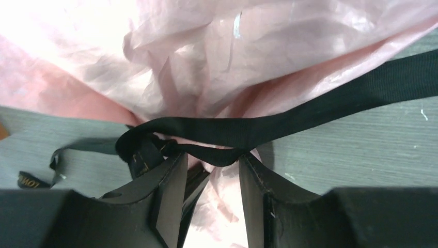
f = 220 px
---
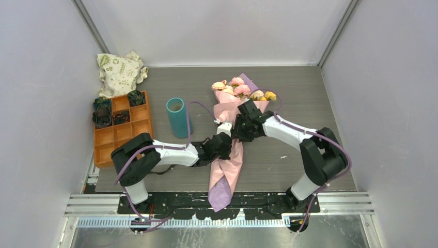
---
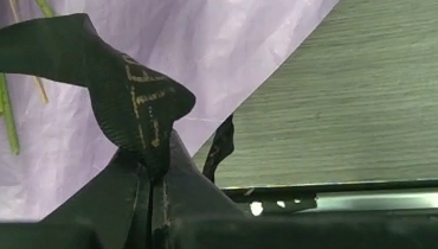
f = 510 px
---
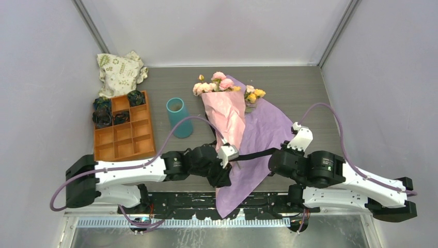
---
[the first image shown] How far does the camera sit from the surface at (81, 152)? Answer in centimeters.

From where the picture was taken, the surface at (81, 152) is about 28.4 centimetres away.

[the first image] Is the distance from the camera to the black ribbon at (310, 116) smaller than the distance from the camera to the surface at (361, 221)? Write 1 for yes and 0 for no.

0

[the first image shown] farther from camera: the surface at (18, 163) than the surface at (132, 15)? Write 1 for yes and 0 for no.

1

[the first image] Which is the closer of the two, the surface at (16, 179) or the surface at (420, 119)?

Between the surface at (16, 179) and the surface at (420, 119), the one that comes first in depth is the surface at (420, 119).

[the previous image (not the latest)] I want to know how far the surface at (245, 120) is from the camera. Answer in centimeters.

The distance from the camera to the surface at (245, 120) is 33.8 centimetres.

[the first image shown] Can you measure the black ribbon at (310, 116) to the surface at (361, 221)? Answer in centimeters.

The black ribbon at (310, 116) and the surface at (361, 221) sit about 12.8 centimetres from each other.

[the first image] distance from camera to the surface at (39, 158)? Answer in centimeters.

In camera coordinates, the surface at (39, 158) has a depth of 33.7 centimetres.

